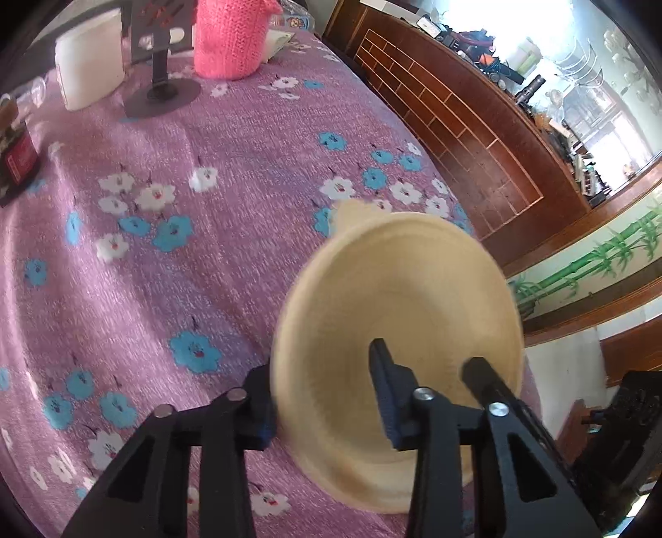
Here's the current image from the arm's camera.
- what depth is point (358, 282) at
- about 5.2 inches
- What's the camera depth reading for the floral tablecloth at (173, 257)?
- about 4.6 inches
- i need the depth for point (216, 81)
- about 7.2 inches
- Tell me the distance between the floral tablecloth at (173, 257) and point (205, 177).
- about 2.3 inches
